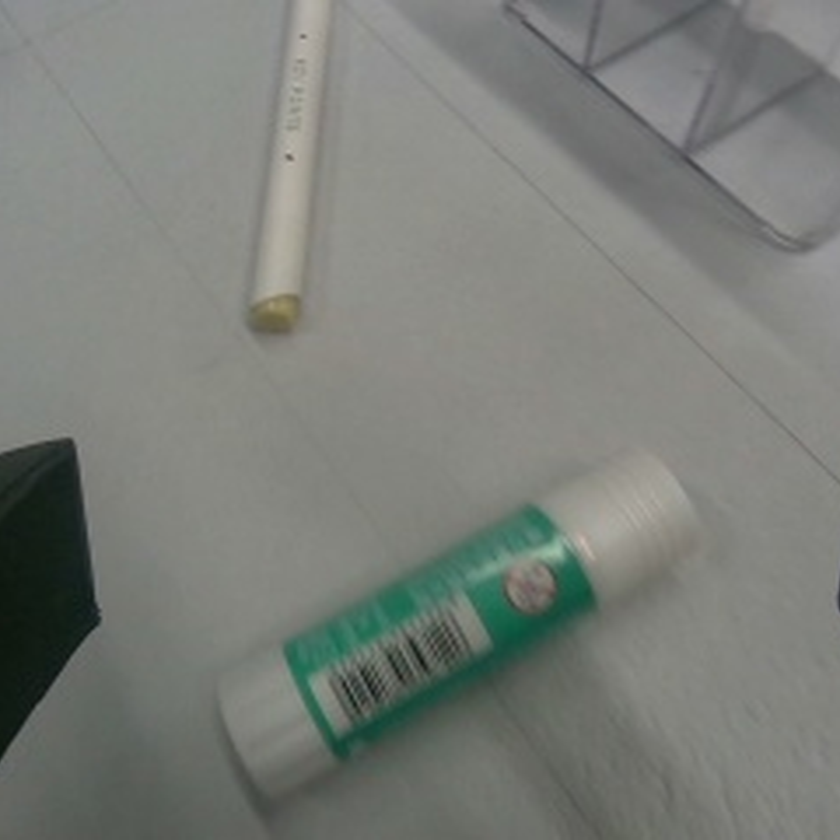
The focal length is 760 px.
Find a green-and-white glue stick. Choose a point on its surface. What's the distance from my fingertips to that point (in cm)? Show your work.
Where the fingertips would meet: at (454, 463), depth ≈ 11.2 cm
Green-and-white glue stick: at (320, 694), depth ≈ 13.7 cm
Ahead = object depth − fingertip depth = 13.7 − 11.2 = 2.5 cm
Right of the fingertips ≈ -2.2 cm
Down from the fingertips ≈ 4.3 cm
Total distance = √(ahead² + right² + down²) = √(2.5² + (-2.2)² + 4.3²) = 5.4 cm
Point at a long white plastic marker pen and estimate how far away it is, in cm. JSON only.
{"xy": [278, 260], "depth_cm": 19.5}
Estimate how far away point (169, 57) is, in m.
0.243
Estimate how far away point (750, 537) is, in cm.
17.1
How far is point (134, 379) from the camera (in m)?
0.195
